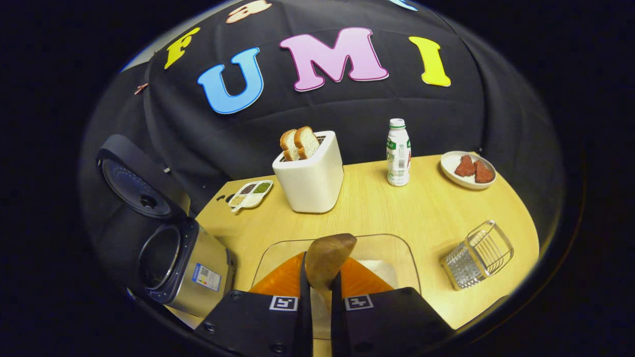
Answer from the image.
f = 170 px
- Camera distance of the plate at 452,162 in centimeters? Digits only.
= 41.4
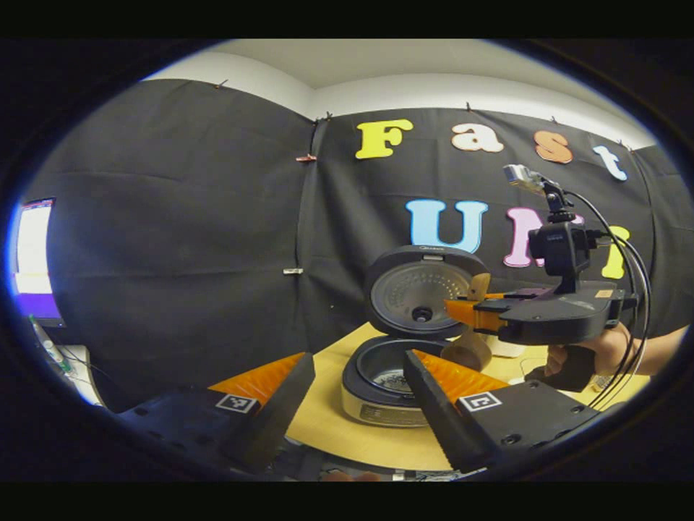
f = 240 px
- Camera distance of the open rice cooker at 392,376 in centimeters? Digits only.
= 43.6
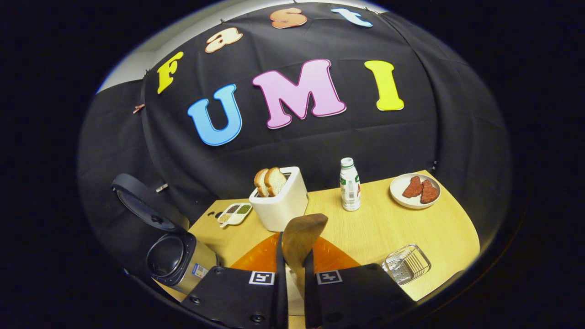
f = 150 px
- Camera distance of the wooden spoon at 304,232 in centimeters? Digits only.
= 9.1
